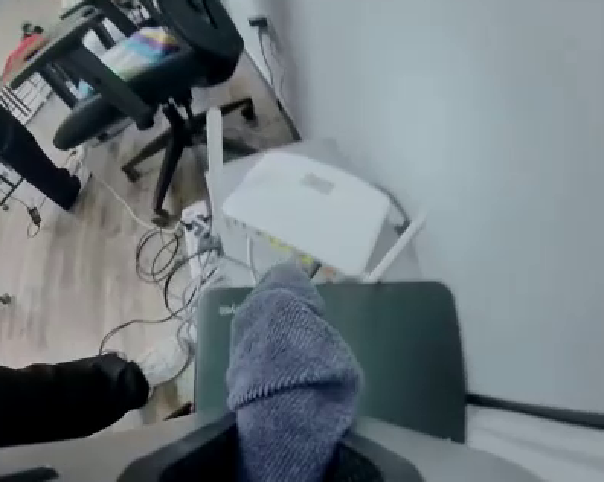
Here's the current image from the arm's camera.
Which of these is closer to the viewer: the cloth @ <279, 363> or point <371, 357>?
cloth @ <279, 363>
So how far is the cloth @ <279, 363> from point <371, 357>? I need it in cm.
13.6
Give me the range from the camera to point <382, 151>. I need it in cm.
36.7
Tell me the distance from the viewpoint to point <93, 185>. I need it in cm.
102.8
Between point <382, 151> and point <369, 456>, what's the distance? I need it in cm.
39.4
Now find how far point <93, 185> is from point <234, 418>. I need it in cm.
154.4
